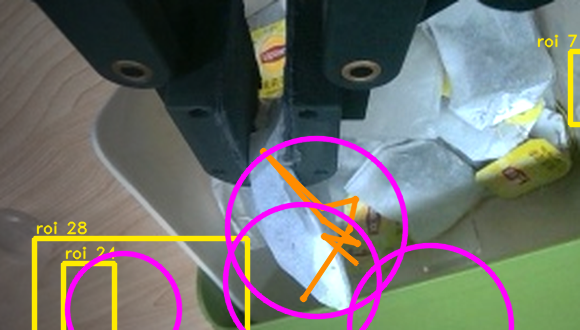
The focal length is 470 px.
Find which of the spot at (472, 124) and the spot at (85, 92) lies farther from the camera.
The spot at (85, 92) is farther.
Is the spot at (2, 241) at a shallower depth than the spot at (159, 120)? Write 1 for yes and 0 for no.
0
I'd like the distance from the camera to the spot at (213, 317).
Somewhere near 15.3cm.
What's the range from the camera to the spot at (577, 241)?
11.9cm.
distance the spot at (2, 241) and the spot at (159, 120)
Approximately 20.8cm.
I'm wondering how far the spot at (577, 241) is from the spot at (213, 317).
10.9cm or so.
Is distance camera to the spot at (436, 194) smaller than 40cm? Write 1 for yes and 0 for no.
1
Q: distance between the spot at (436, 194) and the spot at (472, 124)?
About 3.3cm apart.
